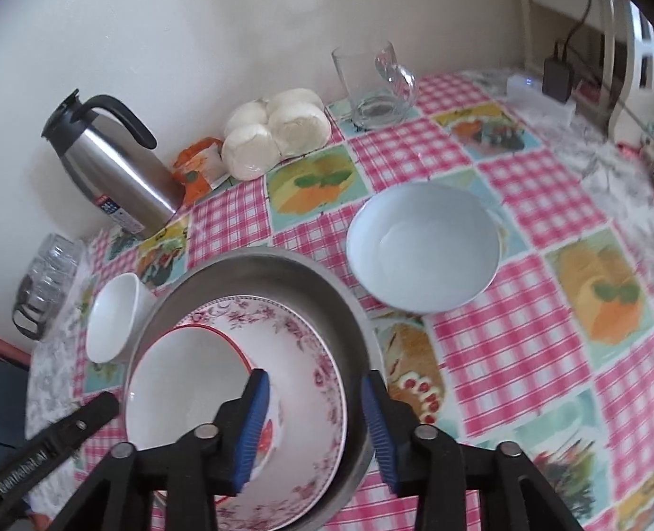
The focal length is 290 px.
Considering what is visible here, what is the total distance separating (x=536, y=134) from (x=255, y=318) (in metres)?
0.415

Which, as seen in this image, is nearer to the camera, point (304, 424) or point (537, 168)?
point (304, 424)

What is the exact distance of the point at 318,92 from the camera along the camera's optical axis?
46.9 cm

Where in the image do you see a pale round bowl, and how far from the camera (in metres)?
(423, 246), 0.230 metres

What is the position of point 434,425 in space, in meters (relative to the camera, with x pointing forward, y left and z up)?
(0.180, -0.081, -0.115)

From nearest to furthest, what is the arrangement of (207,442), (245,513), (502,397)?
(207,442) → (245,513) → (502,397)

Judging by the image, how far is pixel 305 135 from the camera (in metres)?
0.354

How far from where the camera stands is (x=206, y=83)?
1.325 ft

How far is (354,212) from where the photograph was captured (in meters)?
0.304

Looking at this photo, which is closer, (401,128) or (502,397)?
(502,397)

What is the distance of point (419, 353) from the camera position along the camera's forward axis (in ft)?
0.696

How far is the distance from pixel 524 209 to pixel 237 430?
0.306 metres

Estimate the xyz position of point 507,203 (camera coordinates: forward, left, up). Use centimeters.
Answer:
(25.4, -18.5, 6.9)

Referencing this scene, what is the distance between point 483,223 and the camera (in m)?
0.198

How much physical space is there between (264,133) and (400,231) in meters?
0.221

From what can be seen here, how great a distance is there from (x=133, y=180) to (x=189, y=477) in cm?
43.6

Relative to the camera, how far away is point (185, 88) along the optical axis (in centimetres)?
39.8

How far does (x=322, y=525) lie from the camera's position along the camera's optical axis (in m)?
0.116
